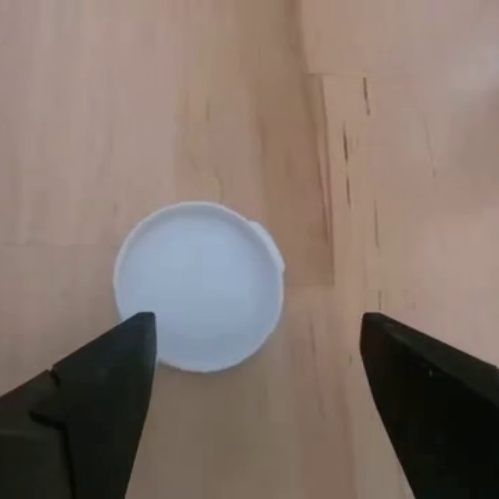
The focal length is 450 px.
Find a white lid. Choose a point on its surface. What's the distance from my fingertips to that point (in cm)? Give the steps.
Where the fingertips would meet: pixel (265, 328), depth ≈ 10.9 cm
White lid: pixel (198, 272), depth ≈ 11.7 cm
Ahead = object depth − fingertip depth = 11.7 − 10.9 = 0.8 cm
Right of the fingertips ≈ -1.7 cm
Down from the fingertips ≈ -1.3 cm
Total distance = √(ahead² + right² + down²) = √(0.8² + (-1.7)² + (-1.3)²) = 2.3 cm
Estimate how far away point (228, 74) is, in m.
0.141
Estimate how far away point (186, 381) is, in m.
0.117
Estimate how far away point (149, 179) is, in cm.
12.7
